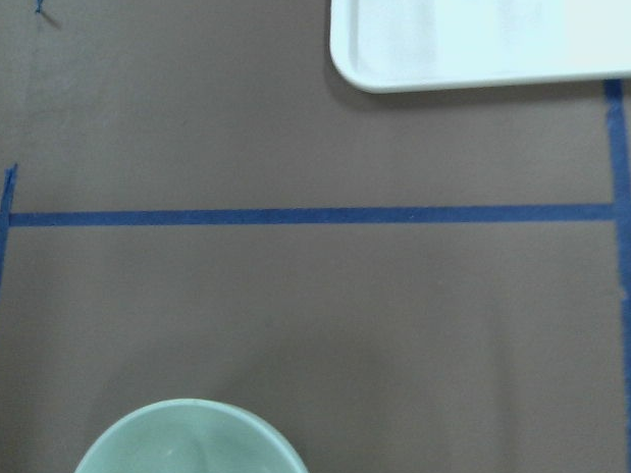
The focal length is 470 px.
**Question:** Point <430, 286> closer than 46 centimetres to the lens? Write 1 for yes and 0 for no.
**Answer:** 1

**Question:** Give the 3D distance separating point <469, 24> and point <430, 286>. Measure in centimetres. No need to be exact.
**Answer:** It's about 18 centimetres.

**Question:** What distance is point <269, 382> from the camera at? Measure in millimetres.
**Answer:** Somewhere near 313 millimetres.

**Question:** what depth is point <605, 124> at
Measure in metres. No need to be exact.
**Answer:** That's 0.30 metres.

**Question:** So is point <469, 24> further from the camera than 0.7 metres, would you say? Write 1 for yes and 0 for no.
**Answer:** 0

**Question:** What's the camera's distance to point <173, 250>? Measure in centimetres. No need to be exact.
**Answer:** The depth is 34 centimetres.

